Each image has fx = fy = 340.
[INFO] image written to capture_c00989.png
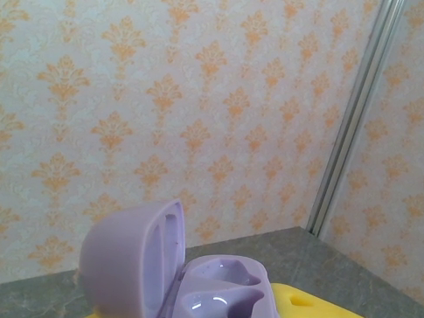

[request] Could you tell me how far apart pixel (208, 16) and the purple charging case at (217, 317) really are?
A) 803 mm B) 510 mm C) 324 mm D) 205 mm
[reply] B) 510 mm
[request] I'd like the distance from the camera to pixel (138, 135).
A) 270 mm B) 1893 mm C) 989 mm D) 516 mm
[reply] D) 516 mm
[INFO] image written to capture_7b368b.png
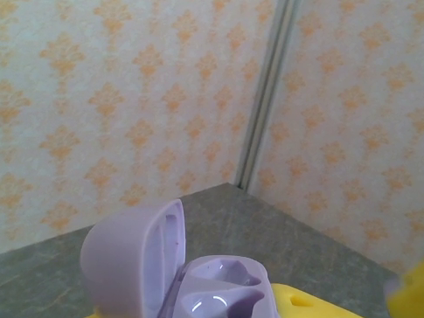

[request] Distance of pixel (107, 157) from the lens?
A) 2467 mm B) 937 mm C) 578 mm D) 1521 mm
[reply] C) 578 mm
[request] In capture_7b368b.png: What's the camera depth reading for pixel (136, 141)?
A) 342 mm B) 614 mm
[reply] B) 614 mm
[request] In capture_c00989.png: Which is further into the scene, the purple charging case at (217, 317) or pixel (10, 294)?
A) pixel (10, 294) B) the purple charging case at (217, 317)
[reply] A) pixel (10, 294)
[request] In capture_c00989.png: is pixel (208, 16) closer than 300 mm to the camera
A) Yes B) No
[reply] B) No
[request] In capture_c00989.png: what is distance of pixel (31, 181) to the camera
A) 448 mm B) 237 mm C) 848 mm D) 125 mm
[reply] A) 448 mm
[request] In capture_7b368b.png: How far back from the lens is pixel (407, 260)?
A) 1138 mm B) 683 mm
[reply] B) 683 mm
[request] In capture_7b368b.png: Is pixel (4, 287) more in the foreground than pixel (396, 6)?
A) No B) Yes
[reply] B) Yes
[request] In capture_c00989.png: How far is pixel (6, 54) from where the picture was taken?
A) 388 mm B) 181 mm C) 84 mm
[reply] A) 388 mm
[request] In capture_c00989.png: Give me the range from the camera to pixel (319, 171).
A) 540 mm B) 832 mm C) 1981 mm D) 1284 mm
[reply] B) 832 mm
